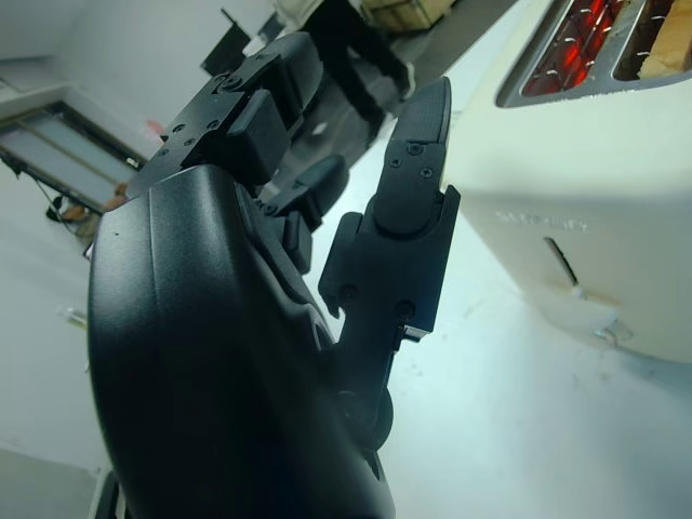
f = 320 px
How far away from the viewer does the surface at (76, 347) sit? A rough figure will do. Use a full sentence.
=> The estimated depth of the surface at (76, 347) from the camera is 1467 mm.
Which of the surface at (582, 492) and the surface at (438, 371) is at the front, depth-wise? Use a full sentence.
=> Of the surface at (438, 371) and the surface at (582, 492), the one nearer the lens is the surface at (582, 492).
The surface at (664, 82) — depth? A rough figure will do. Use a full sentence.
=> The surface at (664, 82) lies at roughly 101 mm from the camera.
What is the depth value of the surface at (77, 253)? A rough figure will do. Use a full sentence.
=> The distance from the camera to the surface at (77, 253) is 1738 mm.
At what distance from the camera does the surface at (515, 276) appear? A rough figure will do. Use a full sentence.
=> From the lens, the surface at (515, 276) is about 189 mm away.
